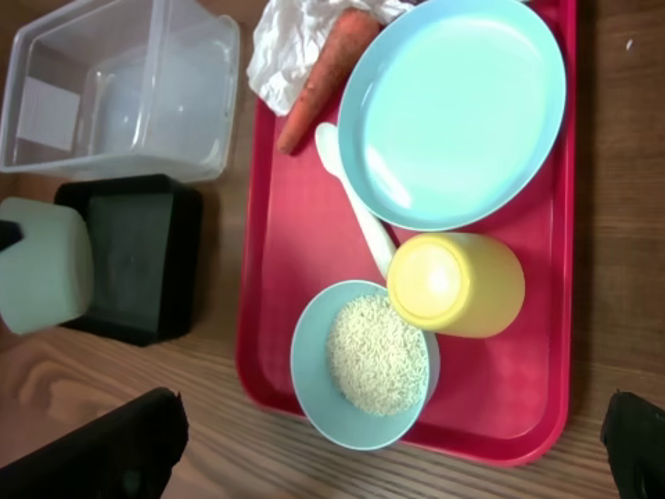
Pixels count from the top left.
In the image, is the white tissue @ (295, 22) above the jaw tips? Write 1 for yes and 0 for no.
1
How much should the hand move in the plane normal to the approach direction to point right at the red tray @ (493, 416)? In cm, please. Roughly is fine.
Right: 7cm; down: 17cm
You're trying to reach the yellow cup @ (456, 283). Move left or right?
Right
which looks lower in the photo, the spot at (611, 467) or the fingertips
The spot at (611, 467)
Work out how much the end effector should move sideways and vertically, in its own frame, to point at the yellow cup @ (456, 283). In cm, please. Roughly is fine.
Right: 3cm; down: 5cm
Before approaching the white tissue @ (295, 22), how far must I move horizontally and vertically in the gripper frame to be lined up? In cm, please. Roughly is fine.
Left: 9cm; up: 9cm
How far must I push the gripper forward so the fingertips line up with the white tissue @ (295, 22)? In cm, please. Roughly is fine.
39cm
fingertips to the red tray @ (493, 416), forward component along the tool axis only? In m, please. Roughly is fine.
0.17m
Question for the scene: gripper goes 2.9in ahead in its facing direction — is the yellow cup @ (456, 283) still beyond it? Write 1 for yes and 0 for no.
1
